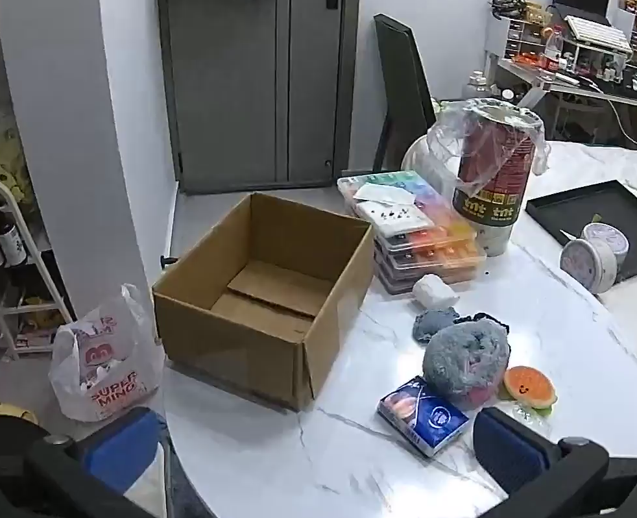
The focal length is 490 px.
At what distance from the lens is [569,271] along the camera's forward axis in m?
1.023

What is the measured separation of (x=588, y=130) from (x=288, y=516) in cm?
243.4

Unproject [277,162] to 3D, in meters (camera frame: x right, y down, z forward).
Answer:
(-0.185, -0.444, 2.185)

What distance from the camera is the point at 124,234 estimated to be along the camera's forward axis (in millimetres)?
1193

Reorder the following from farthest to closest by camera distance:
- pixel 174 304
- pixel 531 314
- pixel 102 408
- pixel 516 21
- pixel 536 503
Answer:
pixel 516 21 → pixel 102 408 → pixel 531 314 → pixel 174 304 → pixel 536 503

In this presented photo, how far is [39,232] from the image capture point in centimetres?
114.2

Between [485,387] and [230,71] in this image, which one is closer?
[485,387]

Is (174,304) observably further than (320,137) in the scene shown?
No

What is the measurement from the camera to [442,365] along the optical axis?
0.428m

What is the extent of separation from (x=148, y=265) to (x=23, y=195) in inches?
16.85

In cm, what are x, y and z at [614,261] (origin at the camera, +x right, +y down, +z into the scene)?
(67.8, -0.5, 95.7)

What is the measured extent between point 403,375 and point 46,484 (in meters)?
0.444

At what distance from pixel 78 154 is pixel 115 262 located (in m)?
0.330

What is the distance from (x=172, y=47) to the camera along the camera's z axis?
69.73 inches

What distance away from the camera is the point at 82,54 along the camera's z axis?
0.899 m

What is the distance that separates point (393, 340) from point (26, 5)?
3.260ft

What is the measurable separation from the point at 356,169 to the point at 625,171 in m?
1.225

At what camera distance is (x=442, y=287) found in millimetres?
561

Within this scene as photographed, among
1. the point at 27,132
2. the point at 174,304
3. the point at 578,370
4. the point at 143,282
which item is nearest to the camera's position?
the point at 174,304

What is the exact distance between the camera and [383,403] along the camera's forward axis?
433mm

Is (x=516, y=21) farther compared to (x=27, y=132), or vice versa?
(x=516, y=21)

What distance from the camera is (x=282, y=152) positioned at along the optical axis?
85.02 inches

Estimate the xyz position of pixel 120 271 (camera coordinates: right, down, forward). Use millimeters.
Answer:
(-549, 27, 1260)
